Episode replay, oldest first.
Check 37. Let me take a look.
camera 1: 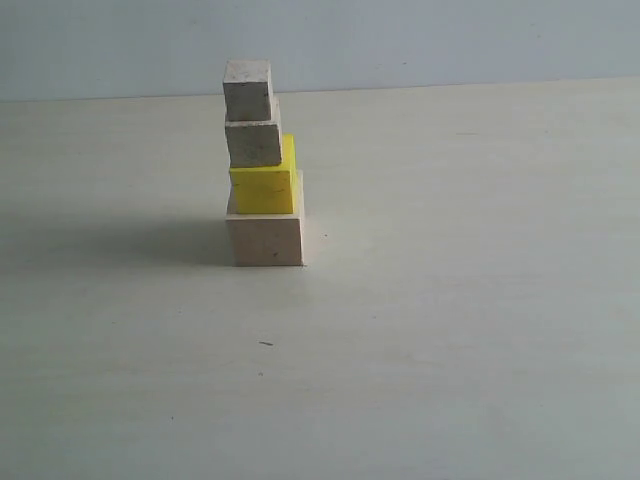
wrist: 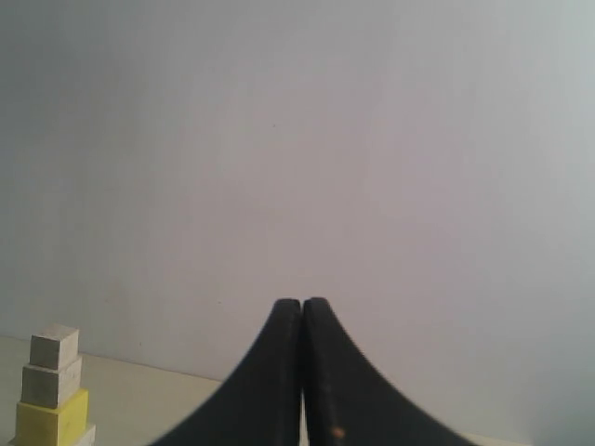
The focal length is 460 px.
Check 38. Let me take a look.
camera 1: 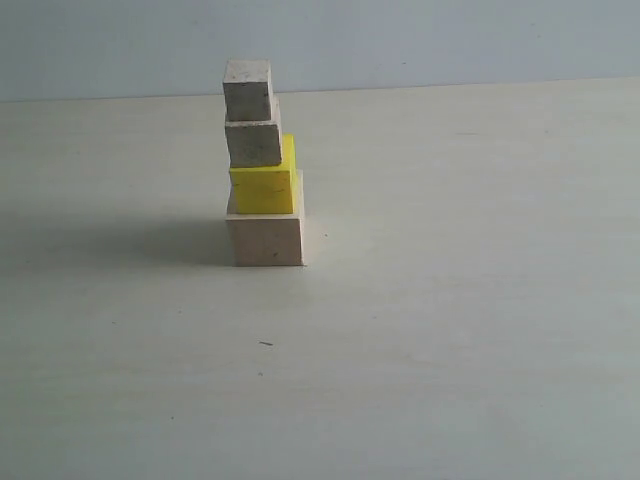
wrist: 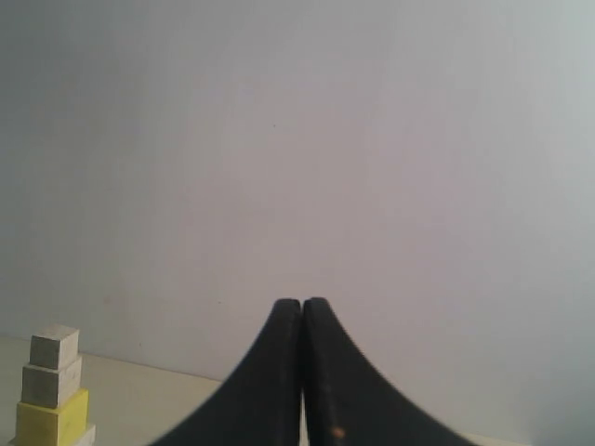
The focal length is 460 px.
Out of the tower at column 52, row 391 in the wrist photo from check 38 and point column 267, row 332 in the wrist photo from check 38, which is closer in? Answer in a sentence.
I'd say point column 267, row 332 in the wrist photo from check 38.

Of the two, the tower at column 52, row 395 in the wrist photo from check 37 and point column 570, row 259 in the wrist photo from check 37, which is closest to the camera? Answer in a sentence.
The tower at column 52, row 395 in the wrist photo from check 37 is closer.

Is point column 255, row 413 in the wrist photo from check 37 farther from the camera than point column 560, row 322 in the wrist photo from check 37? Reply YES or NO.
NO

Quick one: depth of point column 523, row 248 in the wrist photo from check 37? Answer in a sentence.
The camera is 842 millimeters from point column 523, row 248 in the wrist photo from check 37.

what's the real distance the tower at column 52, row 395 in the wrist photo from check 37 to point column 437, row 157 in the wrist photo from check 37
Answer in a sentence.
I get 701 millimeters.

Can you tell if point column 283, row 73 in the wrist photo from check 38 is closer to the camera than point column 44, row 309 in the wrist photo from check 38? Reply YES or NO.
YES

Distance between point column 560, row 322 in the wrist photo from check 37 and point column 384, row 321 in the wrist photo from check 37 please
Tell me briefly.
About 316 millimeters.

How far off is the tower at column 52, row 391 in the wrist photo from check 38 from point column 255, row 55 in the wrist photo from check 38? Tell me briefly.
Close to 630 millimeters.

